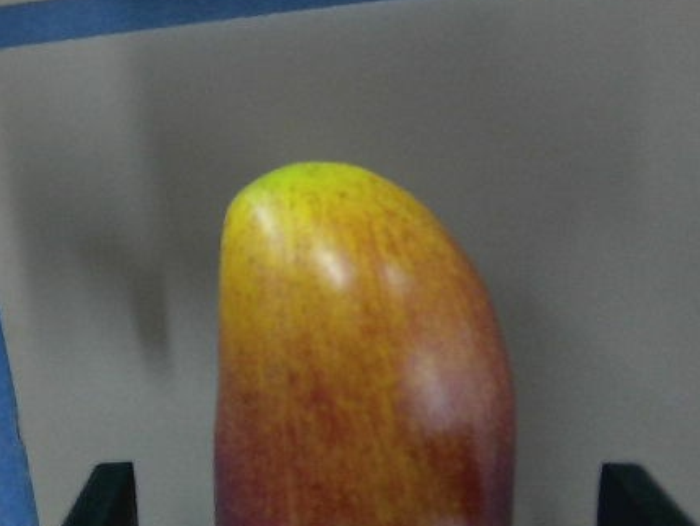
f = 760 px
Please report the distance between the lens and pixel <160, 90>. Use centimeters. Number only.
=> 17.5
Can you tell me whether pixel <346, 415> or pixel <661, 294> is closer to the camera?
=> pixel <346, 415>
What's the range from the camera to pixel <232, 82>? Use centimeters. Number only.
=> 17.6
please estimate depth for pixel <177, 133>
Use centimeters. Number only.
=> 17.7
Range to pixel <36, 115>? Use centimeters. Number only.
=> 17.4
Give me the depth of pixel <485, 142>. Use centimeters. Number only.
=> 18.3
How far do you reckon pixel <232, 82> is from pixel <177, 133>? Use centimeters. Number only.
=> 1.8
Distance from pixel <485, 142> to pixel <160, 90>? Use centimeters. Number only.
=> 7.8
